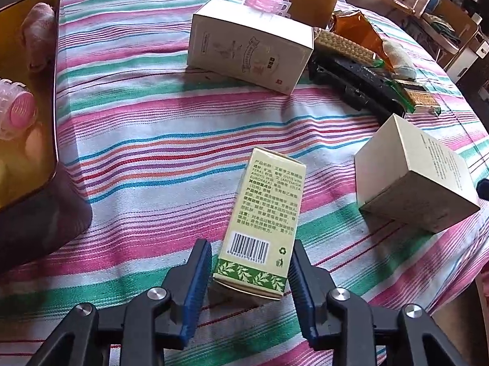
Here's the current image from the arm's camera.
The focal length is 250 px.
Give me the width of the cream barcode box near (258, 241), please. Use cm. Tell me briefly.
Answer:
The width across the cream barcode box near (258, 241) works out to 2.9 cm.
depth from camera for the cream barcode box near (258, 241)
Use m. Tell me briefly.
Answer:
The depth of the cream barcode box near (258, 241) is 0.103 m.
